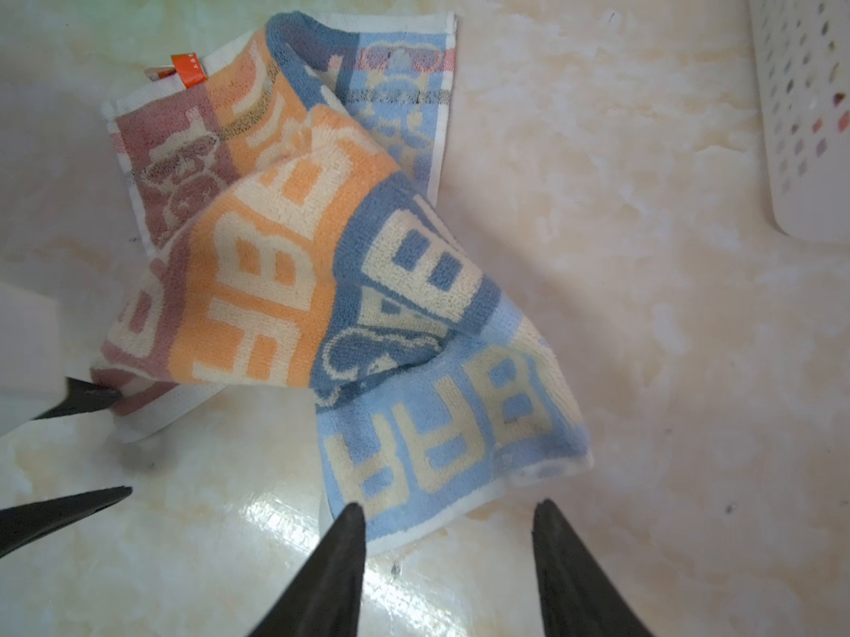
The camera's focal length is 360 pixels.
Horizontal direction the towel at [312, 282] must be moved in the image to align with the gripper: right.
From the red tag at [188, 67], the jaws are off to the right as seen in the photo.
Toward the red tag, the towel at [312, 282] must move in the image in this vertical direction: up.
Pushing the towel at [312, 282] to the red tag moves it, in depth from the camera, farther
